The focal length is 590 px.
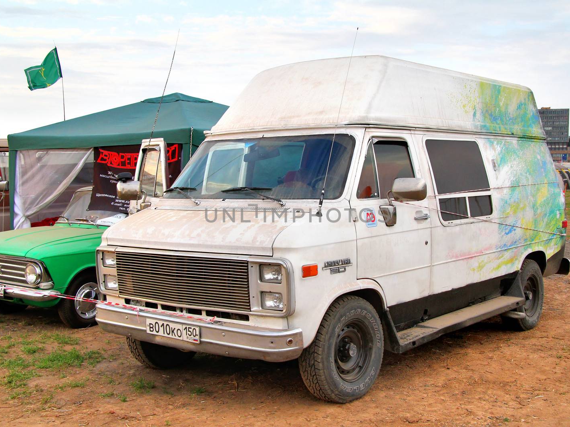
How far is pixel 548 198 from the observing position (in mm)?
7618

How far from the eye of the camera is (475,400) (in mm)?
4835

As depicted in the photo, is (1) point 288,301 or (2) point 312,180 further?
(2) point 312,180

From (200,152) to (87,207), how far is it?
13.6 feet

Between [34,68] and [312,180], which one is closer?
[312,180]

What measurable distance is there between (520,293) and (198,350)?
13.9 feet

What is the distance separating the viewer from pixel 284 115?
17.9 ft

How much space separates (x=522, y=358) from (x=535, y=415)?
156cm

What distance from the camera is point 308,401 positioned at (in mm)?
4798

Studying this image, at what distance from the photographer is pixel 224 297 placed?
440 centimetres

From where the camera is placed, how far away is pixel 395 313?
5268 millimetres

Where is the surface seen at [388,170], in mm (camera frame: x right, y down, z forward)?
(932, -390, 5261)

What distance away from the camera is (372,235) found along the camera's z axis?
4917 mm

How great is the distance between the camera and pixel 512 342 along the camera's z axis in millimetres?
6668

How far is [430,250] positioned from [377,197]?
2.87 feet

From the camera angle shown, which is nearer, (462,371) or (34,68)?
(462,371)

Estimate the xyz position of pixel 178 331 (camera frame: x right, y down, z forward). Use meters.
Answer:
(-0.82, 0.91, 4.54)

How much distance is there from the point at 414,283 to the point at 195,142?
498cm

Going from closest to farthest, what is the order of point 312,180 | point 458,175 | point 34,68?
point 312,180 < point 458,175 < point 34,68

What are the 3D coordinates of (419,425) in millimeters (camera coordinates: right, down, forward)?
(1003, 1577, 4330)

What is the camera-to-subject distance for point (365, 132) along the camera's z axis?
16.8 ft

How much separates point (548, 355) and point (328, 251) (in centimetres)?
314

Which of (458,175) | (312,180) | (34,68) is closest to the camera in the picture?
(312,180)
